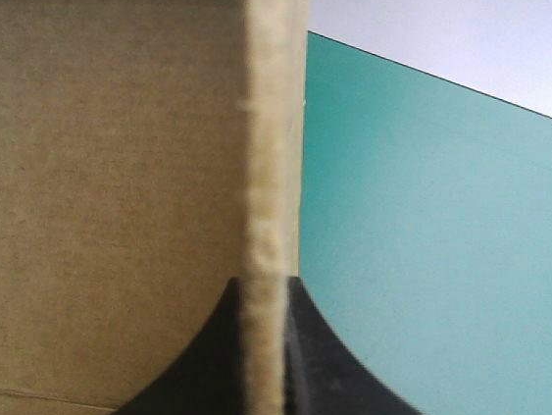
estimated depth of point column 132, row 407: 6.8 centimetres
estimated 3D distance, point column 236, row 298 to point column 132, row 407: 4.0 centimetres
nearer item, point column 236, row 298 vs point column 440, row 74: Point column 236, row 298
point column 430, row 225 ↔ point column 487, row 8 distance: 22.9 centimetres
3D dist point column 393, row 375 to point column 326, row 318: 6.3 centimetres
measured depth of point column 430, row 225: 42.3 centimetres
